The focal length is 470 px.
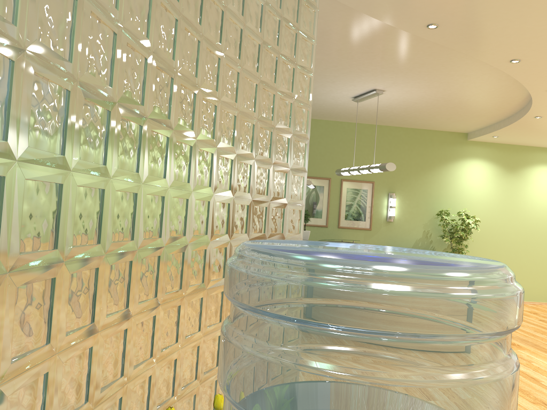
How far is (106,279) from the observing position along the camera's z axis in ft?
4.08

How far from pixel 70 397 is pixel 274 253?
934 millimetres

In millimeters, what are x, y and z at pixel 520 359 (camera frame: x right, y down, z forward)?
(2963, 1852, 5693)

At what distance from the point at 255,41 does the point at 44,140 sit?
1.57 meters

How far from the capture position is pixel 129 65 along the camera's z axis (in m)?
1.30

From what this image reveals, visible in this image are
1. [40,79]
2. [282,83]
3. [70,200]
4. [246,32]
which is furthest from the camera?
[282,83]

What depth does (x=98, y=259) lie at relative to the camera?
1193mm

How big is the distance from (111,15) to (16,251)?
0.65m

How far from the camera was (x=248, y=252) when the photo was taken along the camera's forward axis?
0.45 meters

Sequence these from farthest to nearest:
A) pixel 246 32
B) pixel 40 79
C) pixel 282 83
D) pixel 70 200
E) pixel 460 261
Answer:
pixel 282 83
pixel 246 32
pixel 70 200
pixel 40 79
pixel 460 261

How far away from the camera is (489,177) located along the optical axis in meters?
9.97

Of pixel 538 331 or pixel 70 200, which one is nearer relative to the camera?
pixel 70 200

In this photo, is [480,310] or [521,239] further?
[521,239]

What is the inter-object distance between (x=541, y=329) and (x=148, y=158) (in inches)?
311

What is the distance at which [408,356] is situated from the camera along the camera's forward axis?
37cm

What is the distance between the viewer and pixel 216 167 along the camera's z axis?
2.01 metres

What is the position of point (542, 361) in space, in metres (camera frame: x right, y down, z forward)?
(3.21, 1.87, 5.65)

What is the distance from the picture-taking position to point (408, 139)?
9785 mm

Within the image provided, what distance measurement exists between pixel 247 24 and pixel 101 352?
1599mm

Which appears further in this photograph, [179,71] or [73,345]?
[179,71]

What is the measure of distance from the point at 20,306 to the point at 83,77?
51 cm

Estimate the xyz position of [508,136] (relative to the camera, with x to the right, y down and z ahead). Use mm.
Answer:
(4586, -1331, 9254)

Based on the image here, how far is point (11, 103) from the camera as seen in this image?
819 mm
